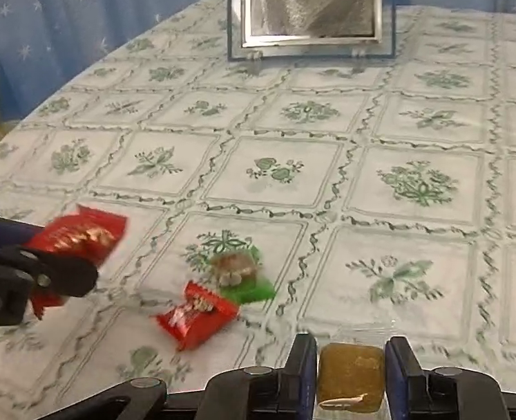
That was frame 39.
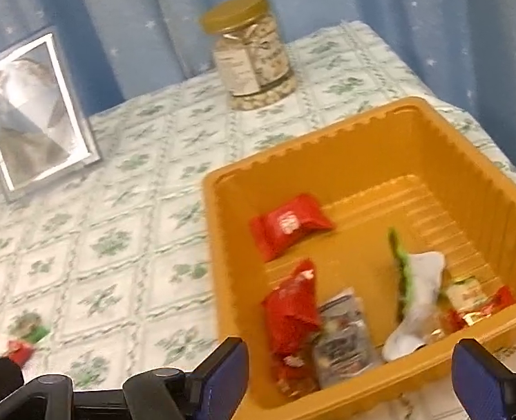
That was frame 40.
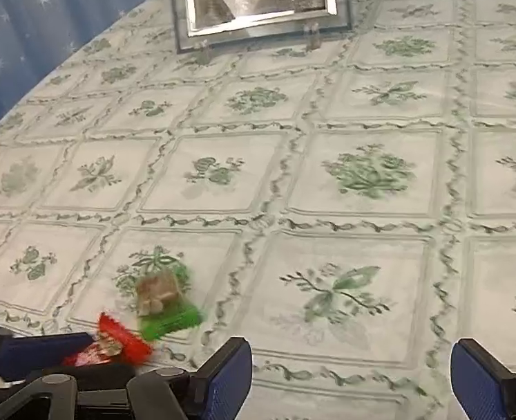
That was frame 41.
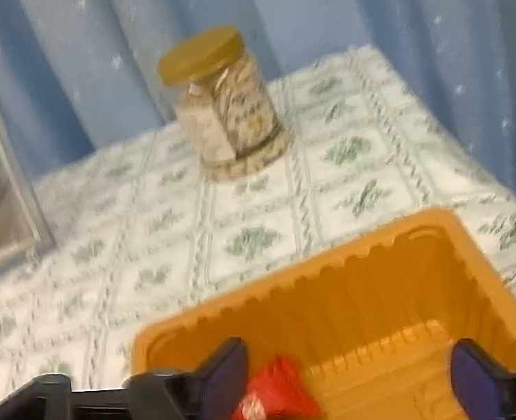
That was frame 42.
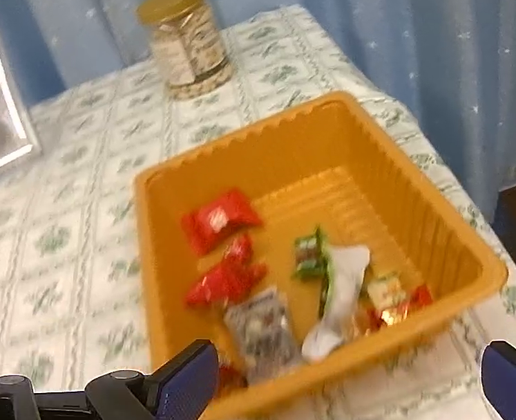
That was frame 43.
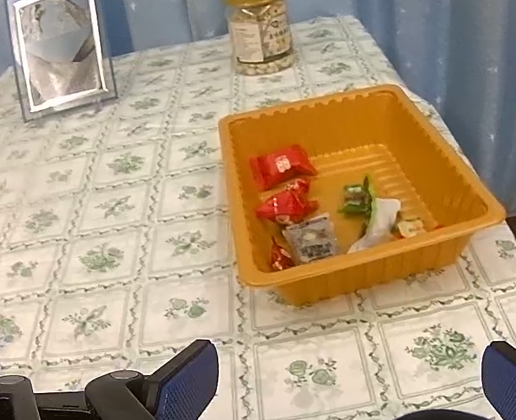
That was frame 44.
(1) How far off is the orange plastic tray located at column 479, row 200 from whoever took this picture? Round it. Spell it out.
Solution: Forty centimetres
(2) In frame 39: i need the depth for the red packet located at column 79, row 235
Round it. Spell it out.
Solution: Twenty-three centimetres
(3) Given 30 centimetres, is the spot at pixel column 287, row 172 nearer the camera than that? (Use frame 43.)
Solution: No
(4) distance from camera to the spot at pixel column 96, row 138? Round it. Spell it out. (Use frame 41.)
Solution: Forty-two centimetres
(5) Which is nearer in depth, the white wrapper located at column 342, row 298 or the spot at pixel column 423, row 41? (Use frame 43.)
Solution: The white wrapper located at column 342, row 298
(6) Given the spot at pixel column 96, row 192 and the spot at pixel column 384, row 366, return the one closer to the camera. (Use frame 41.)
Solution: The spot at pixel column 384, row 366
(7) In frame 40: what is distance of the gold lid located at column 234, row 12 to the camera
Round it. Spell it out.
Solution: Sixty-five centimetres
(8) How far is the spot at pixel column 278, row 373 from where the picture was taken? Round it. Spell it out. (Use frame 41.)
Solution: Twenty-one centimetres
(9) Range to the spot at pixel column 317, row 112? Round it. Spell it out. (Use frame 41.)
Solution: Thirty-five centimetres
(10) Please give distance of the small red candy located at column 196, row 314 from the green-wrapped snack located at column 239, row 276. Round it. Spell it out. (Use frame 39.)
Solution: Three centimetres
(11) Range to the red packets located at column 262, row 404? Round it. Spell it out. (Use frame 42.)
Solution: Twenty-nine centimetres
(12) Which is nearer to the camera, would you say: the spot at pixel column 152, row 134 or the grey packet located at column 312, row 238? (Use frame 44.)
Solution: The grey packet located at column 312, row 238
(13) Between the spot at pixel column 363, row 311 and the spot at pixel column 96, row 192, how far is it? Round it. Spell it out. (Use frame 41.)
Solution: Twenty-two centimetres
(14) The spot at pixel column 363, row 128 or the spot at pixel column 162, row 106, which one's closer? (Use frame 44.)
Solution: The spot at pixel column 363, row 128
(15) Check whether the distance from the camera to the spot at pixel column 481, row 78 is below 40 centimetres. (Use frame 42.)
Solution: No
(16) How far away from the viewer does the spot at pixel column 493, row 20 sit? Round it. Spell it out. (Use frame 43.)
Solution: One hundred two centimetres
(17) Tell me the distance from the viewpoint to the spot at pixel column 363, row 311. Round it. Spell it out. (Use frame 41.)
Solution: Twenty-two centimetres
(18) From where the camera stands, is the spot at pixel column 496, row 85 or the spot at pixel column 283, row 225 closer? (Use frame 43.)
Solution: The spot at pixel column 283, row 225
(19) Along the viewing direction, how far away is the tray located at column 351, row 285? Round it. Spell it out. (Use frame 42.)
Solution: Thirty-one centimetres
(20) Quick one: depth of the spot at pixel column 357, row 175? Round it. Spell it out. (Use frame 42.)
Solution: Forty-six centimetres
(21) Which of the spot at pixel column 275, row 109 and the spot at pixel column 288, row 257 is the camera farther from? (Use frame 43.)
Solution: The spot at pixel column 275, row 109
